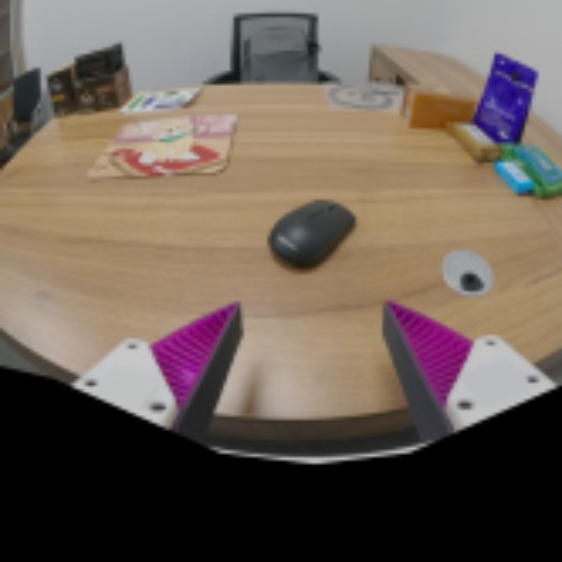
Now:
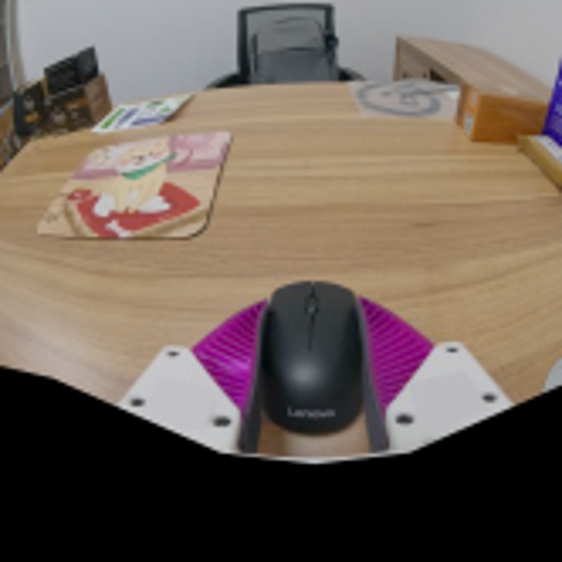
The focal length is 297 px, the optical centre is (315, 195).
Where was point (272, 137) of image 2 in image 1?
[266, 119]
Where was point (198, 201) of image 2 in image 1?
[219, 154]
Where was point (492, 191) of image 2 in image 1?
[416, 156]
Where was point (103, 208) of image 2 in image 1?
[147, 159]
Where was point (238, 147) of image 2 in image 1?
[242, 124]
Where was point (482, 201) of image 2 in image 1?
[406, 161]
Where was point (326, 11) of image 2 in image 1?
[311, 21]
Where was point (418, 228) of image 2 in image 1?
[358, 172]
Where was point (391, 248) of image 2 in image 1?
[339, 180]
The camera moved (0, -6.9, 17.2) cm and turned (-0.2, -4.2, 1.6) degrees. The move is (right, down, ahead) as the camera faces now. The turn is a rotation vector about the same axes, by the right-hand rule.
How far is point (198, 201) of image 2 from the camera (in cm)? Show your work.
Same point in image 1: (219, 154)
Lens distortion: too large to triangulate
Estimated depth ≈ 29.0 cm
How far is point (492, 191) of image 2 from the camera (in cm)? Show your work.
Same point in image 1: (416, 156)
Lens distortion: too large to triangulate
Estimated depth ≈ 30.2 cm
